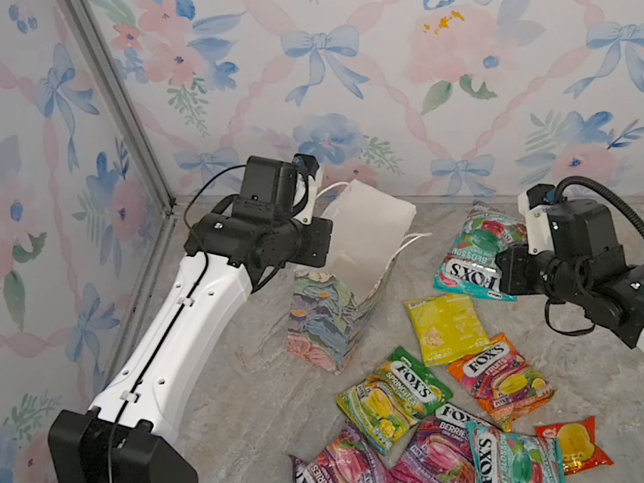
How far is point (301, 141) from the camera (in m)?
1.151
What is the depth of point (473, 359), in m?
0.962
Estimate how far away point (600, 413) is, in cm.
91.6
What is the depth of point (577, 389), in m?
0.944
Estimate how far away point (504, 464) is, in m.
0.810
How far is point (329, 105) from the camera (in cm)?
108.6
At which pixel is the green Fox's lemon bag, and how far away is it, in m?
(384, 409), 0.883 m
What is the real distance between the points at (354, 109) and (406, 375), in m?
0.540
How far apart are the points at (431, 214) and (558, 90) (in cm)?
37.1
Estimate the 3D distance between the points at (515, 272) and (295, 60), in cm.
60.9
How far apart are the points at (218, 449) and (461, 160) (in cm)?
76.2
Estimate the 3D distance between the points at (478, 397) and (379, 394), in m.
0.171
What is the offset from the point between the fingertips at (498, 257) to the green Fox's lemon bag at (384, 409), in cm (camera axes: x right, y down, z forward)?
-17.2, 25.1, 7.9
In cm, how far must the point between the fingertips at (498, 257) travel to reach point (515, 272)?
10.8
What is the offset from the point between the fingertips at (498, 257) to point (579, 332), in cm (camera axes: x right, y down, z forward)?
7.5, 9.3, -13.3
